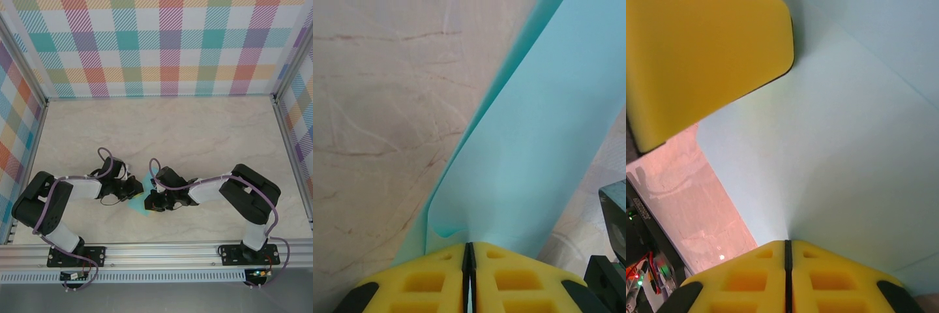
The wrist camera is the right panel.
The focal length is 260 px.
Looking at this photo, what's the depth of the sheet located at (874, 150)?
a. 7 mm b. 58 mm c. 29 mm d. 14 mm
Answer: b
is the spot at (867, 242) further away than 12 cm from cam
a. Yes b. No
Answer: b
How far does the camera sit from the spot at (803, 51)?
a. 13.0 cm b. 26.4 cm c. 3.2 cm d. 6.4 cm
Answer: d
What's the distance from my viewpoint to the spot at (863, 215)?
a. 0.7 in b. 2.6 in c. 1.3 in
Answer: b
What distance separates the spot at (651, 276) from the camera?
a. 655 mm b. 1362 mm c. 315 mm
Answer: c
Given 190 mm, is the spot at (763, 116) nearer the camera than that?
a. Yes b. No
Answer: a
